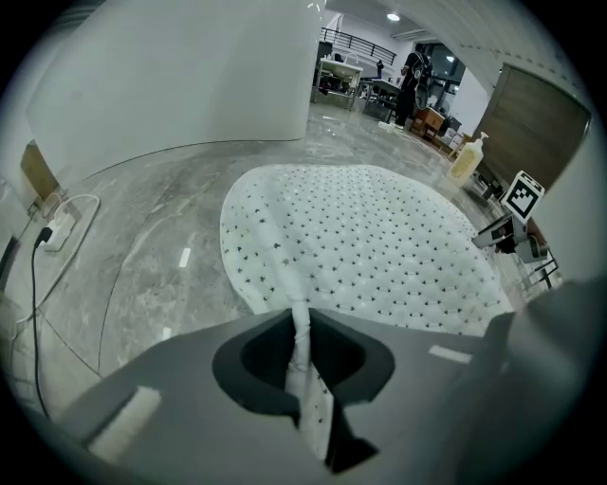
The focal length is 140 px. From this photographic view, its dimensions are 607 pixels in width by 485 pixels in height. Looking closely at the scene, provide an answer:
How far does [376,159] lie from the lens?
368 millimetres

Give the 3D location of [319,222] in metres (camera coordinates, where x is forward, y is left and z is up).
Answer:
(0.162, -0.023, 0.020)

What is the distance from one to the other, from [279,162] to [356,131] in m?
0.627

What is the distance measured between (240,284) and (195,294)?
0.042 meters

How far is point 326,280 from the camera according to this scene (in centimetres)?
13.1

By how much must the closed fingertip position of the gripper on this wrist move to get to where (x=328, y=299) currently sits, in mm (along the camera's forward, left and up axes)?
(14, -19, -2)

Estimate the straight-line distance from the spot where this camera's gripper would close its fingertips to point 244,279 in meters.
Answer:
0.063

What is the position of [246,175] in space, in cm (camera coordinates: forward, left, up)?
(18.3, 7.4, 8.9)

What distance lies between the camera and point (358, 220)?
0.171 m

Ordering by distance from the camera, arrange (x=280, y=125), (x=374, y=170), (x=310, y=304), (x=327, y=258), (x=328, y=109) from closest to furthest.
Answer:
(x=310, y=304) < (x=327, y=258) < (x=374, y=170) < (x=280, y=125) < (x=328, y=109)

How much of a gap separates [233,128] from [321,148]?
24.4cm

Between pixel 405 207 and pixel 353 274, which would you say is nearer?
pixel 353 274

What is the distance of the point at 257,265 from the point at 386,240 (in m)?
0.147

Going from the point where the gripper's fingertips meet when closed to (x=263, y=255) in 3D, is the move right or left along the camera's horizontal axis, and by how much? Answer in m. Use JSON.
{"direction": "left", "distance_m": 0.042}

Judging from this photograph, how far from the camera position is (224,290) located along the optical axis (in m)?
0.114

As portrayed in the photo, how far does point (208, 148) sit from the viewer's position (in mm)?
295

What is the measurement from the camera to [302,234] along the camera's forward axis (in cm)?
15.1

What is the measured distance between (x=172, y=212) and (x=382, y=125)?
2.032 meters

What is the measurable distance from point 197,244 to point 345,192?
0.684ft

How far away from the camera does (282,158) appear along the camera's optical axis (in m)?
0.279

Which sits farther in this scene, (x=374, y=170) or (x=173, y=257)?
(x=374, y=170)

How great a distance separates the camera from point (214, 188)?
0.197 meters

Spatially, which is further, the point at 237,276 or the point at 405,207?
the point at 405,207

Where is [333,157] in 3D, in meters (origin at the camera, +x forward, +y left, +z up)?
(0.318, -0.083, 0.201)

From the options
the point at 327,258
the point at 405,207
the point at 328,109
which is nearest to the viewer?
the point at 327,258

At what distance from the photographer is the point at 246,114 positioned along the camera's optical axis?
0.921 ft
